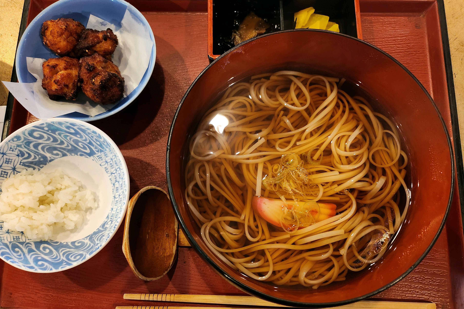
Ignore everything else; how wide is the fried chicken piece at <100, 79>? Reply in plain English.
From the image, the width of the fried chicken piece at <100, 79> is estimated at 3.4 cm.
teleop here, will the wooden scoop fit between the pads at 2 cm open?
No
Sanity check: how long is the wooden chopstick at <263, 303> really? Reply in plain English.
The longest measurement of the wooden chopstick at <263, 303> is around 23.8 cm.
